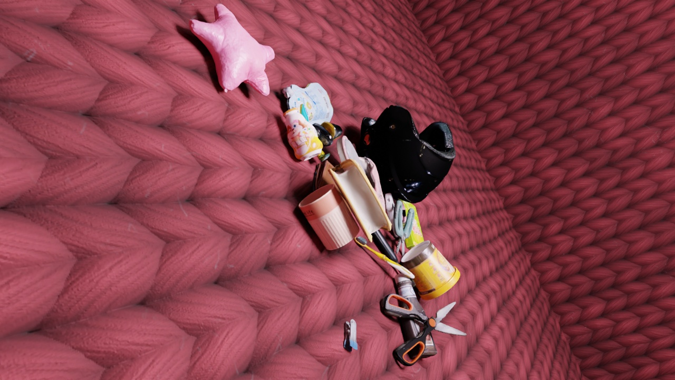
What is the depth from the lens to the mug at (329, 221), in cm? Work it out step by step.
Edge pixels: (313, 191), (347, 244)
Physical size parallel to the image plane ~ 12.5 cm
Size in the image = sqrt((347 - 313)**2 + (244 - 191)**2) = 63 px
Focal length ~ 480 px
Distance = focal length * physical size / size in the image = 480 * 12.5 / 63 = 95.2 cm
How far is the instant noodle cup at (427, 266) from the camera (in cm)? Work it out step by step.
Edge pixels: (416, 245), (445, 292)
Physical size parallel to the image plane ~ 14.3 cm
Size in the image = sqrt((445 - 416)**2 + (292 - 245)**2) = 55 px
Distance = focal length * physical size / size in the image = 480 * 14.3 / 55 = 124.8 cm
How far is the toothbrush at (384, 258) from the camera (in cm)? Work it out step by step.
Edge pixels: (355, 237), (414, 277)
Physical size parallel to the image plane ~ 16.5 cm
Size in the image = sqrt((414 - 355)**2 + (277 - 237)**2) = 71 px
Distance = focal length * physical size / size in the image = 480 * 16.5 / 71 = 111.5 cm
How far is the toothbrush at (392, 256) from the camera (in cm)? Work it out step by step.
Edge pixels: (375, 231), (412, 286)
Physical size parallel to the image plane ~ 16.2 cm
Size in the image = sqrt((412 - 375)**2 + (286 - 231)**2) = 66 px
Distance = focal length * physical size / size in the image = 480 * 16.2 / 66 = 117.8 cm
